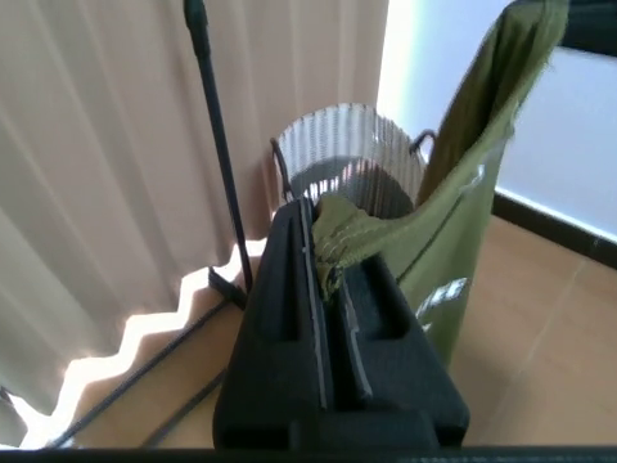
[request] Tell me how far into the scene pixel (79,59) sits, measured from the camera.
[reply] 0.696 metres
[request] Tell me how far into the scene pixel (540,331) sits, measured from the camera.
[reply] 1.125 metres
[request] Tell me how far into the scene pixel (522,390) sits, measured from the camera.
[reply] 1.015 metres
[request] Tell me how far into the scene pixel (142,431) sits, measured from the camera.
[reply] 0.966 metres
